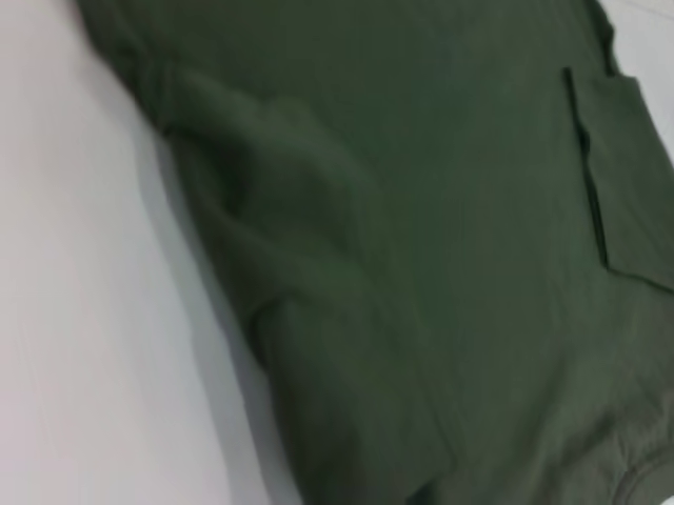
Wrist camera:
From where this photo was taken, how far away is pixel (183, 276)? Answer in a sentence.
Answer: The camera is 239 millimetres from pixel (183, 276).
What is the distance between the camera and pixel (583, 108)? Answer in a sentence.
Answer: The depth is 519 millimetres.
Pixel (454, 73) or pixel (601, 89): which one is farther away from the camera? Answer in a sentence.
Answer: Pixel (601, 89) is the farther one.
